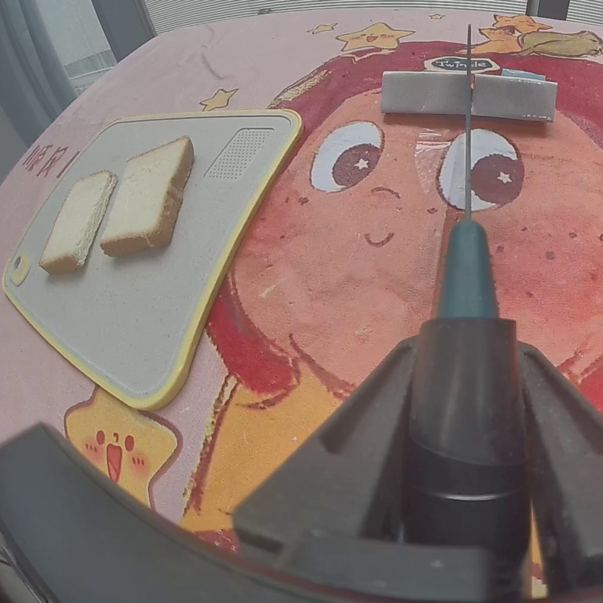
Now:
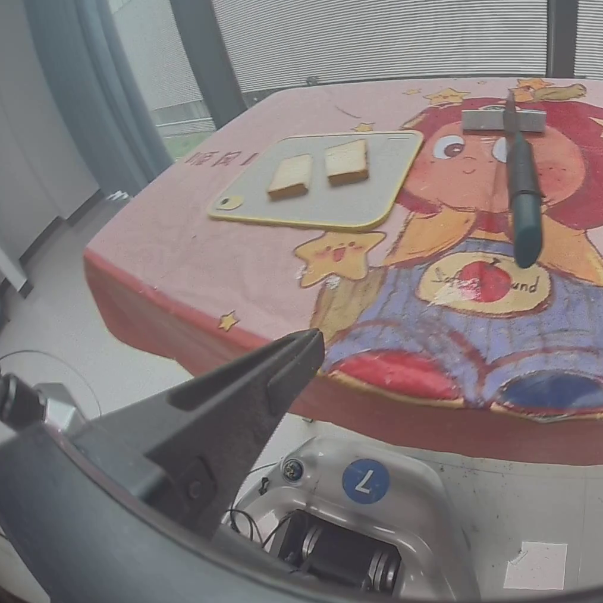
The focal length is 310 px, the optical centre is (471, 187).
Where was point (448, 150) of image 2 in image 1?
[344, 166]
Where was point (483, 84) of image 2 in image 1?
[440, 18]
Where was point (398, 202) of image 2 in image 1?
[209, 335]
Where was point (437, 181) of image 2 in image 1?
[302, 266]
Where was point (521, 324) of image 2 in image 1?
out of view
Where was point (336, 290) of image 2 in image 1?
out of view
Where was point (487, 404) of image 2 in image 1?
out of view
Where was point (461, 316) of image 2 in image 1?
out of view
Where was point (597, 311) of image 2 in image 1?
out of view
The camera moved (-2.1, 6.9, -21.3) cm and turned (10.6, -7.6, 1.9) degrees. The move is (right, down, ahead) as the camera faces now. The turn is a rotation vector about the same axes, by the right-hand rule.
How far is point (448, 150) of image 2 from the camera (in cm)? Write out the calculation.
In image 1: (344, 166)
Lens distortion: small
With the camera's turn undone = (344, 166) rotated by (-10.6, 7.6, -1.9) degrees = (390, 227)
Shift in y = 227 − 150 = 77 px
Pixels from centre = 227 − 187 = 40 px
Depth = (focal length × move down − pixels from centre × move ahead) ÷ shift = (310 × 6.9 − 40 × (-21.3)) ÷ 77 = (2139 − (-852)) ÷ 77 = 2991 ÷ 77 = 38.8 cm
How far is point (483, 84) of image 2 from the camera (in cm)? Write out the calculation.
In image 1: (440, 18)
Lens distortion: too large to triangulate
Estimated depth ≈ 58.9 cm
